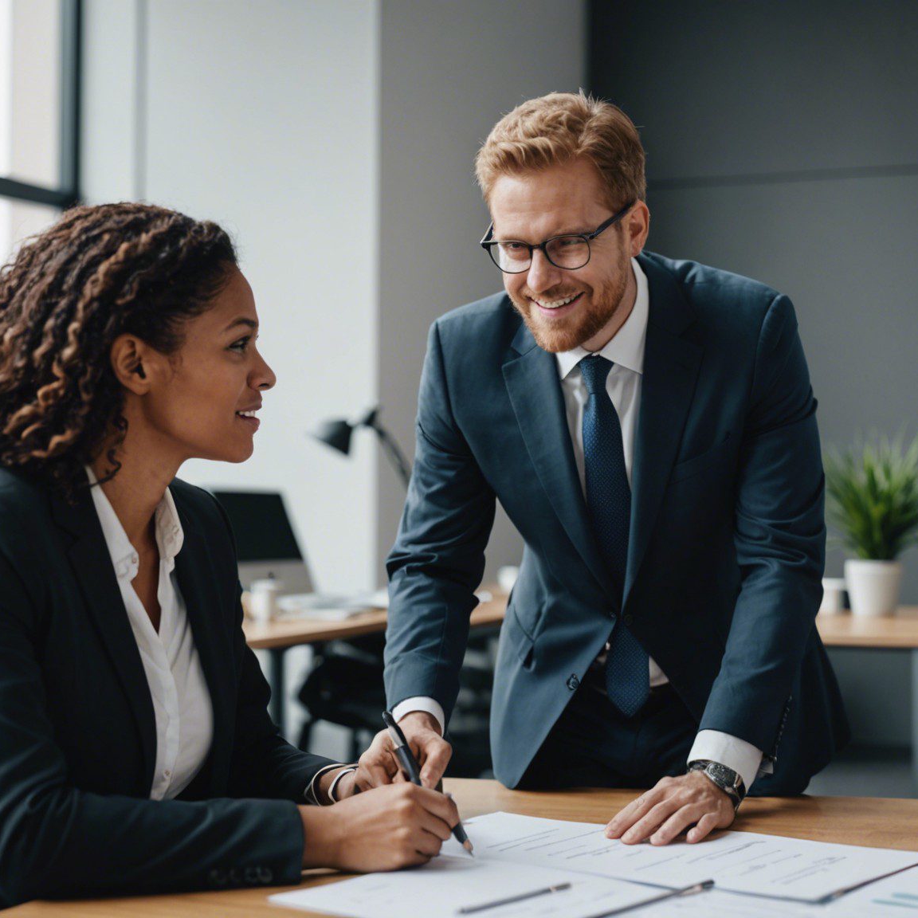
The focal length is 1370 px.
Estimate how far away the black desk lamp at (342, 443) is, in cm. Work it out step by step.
Edge pixels: (316, 429), (411, 474)
Physical span ≈ 36.0 cm
Span in pixels = √((411 − 316)² + (474 − 429)²) = 105 px
Depth = focal length × physical span / span in pixels = 1370 × 36.0 / 105 = 469.7 cm
